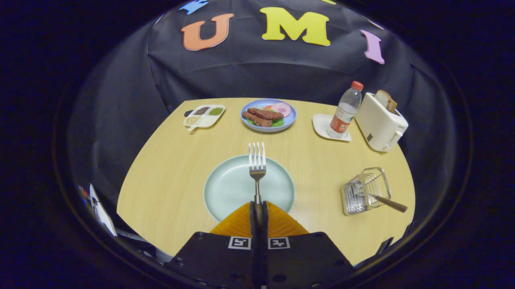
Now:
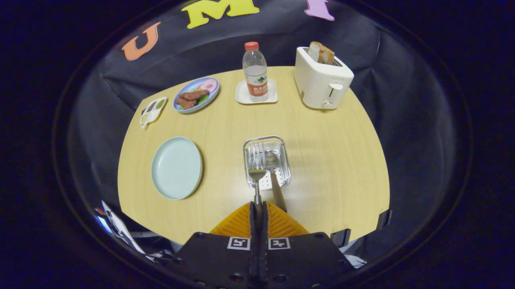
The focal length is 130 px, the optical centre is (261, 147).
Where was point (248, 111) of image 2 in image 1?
[327, 145]
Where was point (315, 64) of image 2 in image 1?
[388, 112]
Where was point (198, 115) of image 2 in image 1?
[274, 137]
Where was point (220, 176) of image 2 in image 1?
[308, 206]
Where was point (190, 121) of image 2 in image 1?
[264, 141]
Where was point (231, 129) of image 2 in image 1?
[316, 160]
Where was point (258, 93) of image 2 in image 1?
[342, 130]
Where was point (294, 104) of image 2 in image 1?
[361, 145]
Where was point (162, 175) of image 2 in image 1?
[217, 197]
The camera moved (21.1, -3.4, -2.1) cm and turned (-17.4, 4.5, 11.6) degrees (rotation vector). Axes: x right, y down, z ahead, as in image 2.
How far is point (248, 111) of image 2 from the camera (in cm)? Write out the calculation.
Same point in image 1: (327, 145)
Lens distortion: too large to triangulate
Depth ≈ 39.2 cm
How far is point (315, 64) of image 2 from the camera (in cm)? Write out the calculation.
Same point in image 1: (388, 112)
Lens distortion: too large to triangulate
Depth ≈ 22.1 cm
